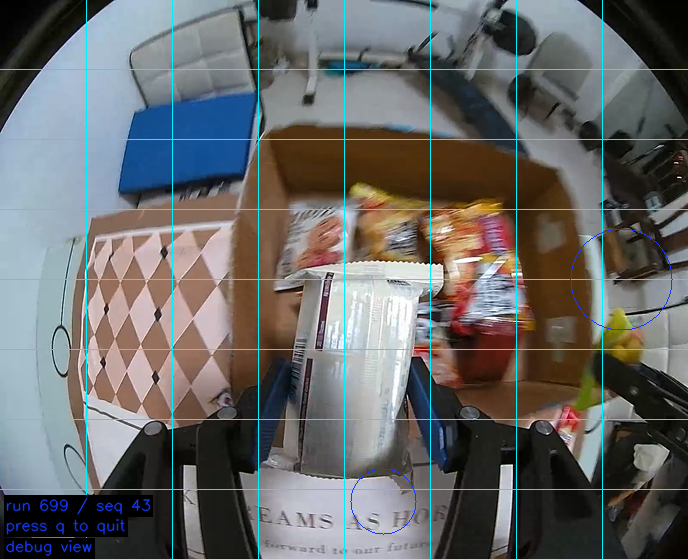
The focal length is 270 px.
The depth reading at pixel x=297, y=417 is 102 millimeters.
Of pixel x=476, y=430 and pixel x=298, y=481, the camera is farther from pixel x=298, y=481.
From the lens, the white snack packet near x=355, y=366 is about 100 millimeters away.
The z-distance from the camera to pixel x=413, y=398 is 99 millimeters.
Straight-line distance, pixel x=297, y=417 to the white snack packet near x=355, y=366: 34 millimeters.
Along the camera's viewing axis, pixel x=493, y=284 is 241 millimeters out.
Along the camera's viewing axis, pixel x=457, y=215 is 267 millimeters out.
